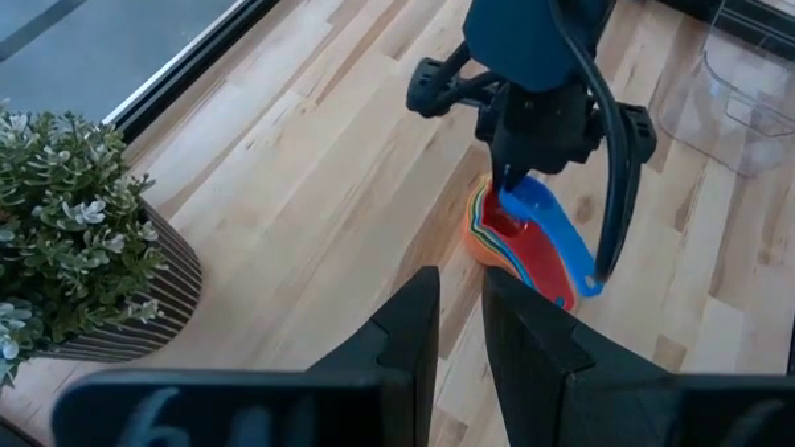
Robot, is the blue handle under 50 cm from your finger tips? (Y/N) Y
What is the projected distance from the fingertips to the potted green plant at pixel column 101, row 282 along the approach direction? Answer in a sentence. The gripper's remaining advance to be level with the potted green plant is 12.7 cm.
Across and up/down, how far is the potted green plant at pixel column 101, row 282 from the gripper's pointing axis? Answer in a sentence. Aligning the claw with the potted green plant at pixel column 101, row 282 in gripper coordinates takes 20.5 cm left and 7.0 cm down.
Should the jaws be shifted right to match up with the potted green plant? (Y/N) N
